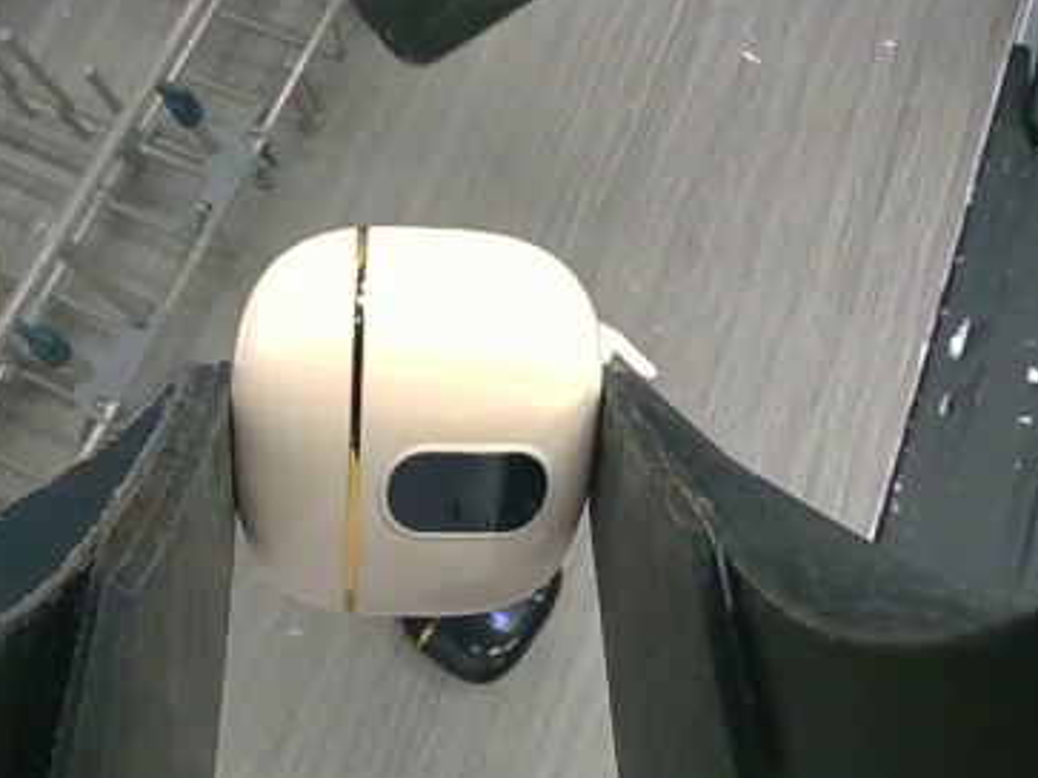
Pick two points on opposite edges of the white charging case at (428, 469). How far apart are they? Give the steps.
True size ≈ 5.0 cm
Edges: (413, 620), (452, 230)
Size in the image = sqrt((452 - 413)^2 + (620 - 230)^2) = 392 px
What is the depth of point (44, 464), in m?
0.41
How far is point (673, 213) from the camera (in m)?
0.43
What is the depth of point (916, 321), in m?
0.41
